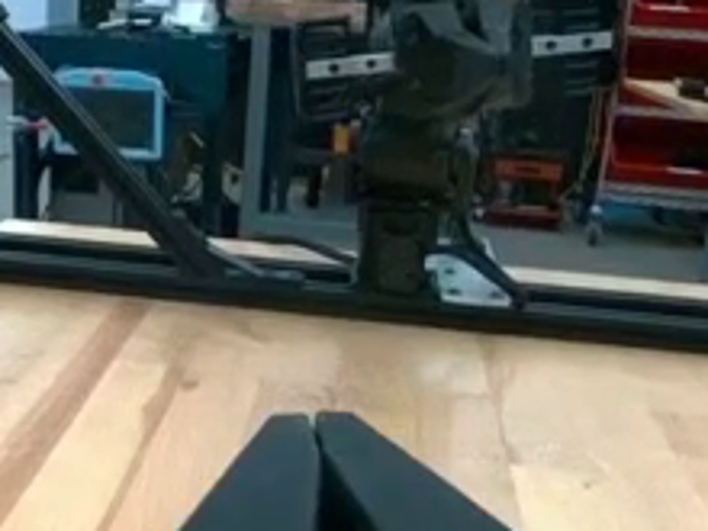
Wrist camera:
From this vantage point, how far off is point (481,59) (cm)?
About 53.3 cm.
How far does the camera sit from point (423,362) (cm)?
About 69.2 cm.
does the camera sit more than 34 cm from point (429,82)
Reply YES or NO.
YES.
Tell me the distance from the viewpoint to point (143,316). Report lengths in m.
About 0.721 m.
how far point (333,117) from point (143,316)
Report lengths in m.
About 0.223 m.
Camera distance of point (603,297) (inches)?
About 31.8 in.
